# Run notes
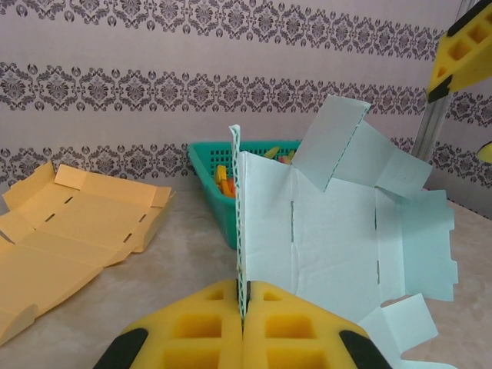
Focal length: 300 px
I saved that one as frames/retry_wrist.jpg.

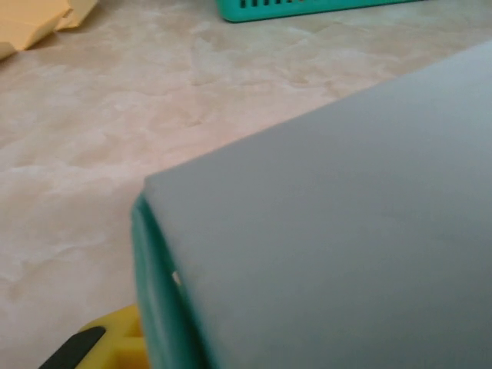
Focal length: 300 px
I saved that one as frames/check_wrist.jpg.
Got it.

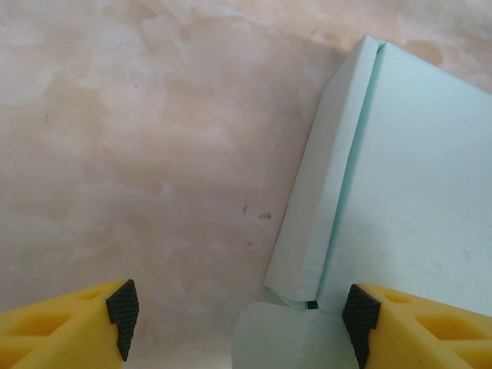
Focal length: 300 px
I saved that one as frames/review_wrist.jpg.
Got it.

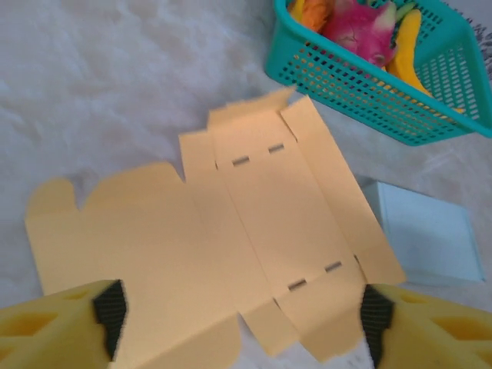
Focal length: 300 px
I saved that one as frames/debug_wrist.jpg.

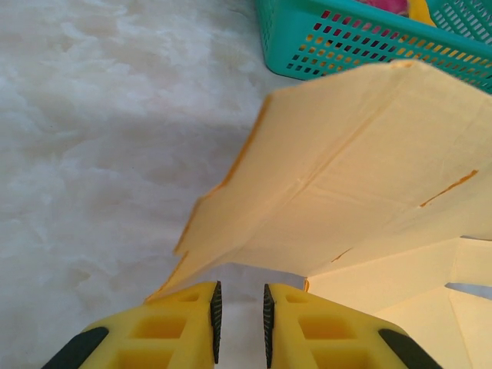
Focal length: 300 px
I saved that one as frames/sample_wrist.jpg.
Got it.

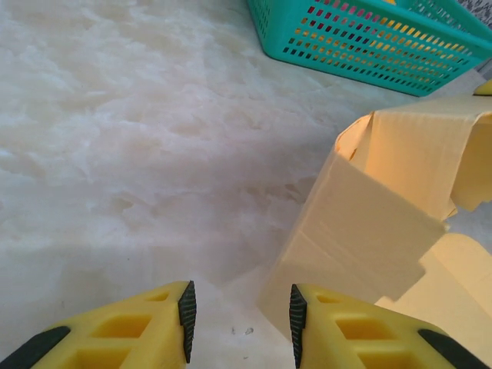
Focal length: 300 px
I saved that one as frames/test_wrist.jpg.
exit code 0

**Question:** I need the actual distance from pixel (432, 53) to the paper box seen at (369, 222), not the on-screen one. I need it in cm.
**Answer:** 38.3 cm

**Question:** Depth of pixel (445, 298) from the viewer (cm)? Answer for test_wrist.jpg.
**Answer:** 21.7 cm

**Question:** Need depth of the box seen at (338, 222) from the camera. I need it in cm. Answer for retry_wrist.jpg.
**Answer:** 18.5 cm

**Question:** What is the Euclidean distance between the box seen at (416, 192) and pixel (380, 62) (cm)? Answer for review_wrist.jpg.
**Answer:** 5.1 cm

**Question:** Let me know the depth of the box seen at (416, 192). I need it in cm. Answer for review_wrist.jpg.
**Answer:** 11.0 cm

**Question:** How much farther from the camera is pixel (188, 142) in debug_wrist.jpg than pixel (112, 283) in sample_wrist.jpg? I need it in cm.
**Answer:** 14.5 cm

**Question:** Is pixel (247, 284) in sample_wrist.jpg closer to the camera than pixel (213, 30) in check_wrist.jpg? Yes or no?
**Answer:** Yes

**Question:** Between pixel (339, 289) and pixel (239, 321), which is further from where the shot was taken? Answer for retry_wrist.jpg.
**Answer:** Pixel (339, 289)

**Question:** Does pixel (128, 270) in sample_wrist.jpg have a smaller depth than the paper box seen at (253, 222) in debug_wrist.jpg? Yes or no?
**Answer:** Yes

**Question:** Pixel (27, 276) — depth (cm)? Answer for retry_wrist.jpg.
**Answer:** 37.9 cm

